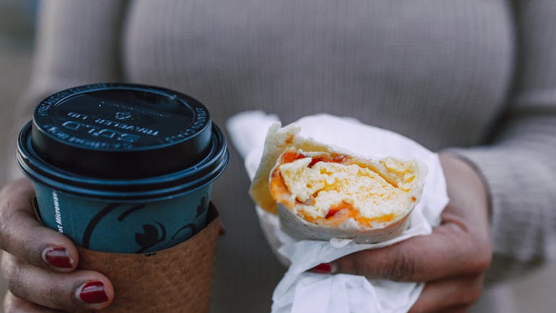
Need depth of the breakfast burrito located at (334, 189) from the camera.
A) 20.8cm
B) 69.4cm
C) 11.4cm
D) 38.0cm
D
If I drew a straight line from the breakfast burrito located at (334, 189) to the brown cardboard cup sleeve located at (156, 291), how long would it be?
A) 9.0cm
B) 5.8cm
A
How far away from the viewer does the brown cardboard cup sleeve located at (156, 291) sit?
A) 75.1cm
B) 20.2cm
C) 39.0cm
C
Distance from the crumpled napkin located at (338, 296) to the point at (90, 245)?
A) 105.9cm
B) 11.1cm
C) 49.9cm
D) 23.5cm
B
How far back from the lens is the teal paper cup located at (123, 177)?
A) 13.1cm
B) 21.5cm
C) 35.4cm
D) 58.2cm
C
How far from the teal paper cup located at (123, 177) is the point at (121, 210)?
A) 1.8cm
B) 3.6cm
A
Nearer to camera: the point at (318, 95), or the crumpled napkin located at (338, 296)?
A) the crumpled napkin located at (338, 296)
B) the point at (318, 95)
A
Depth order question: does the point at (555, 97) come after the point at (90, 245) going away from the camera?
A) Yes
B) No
A
